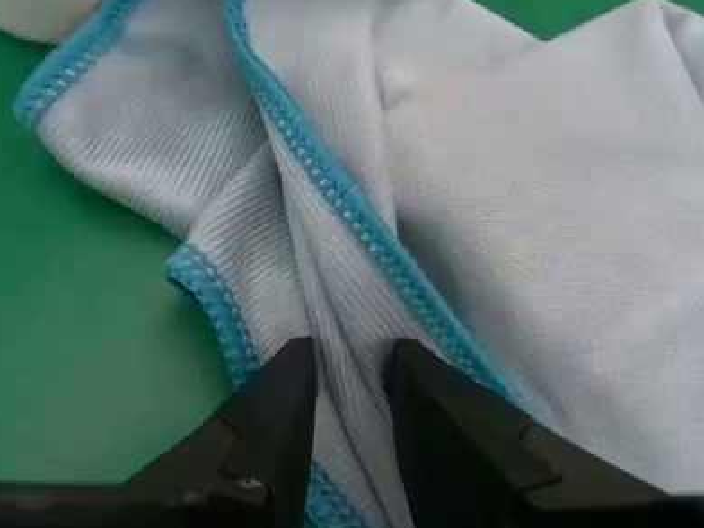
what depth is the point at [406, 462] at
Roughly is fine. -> 4 in
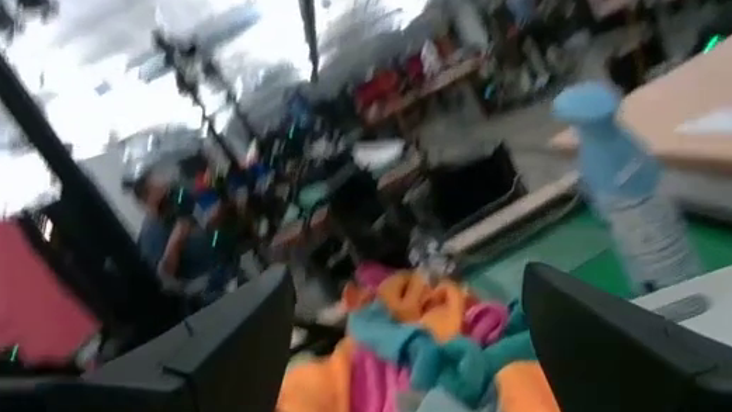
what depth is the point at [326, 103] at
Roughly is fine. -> 183 in
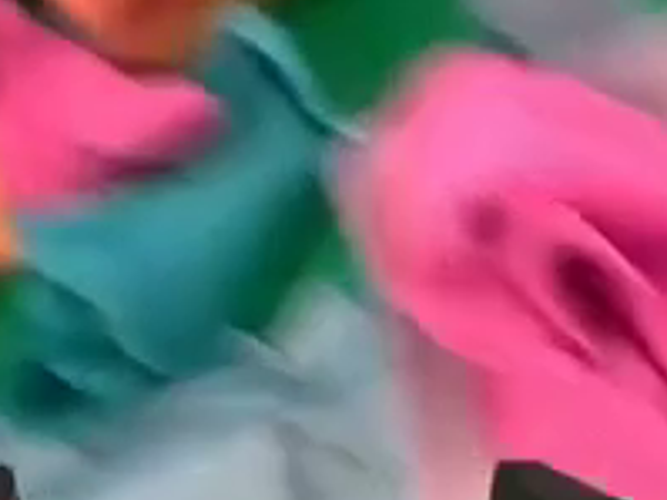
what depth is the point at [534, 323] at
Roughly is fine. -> 13 in
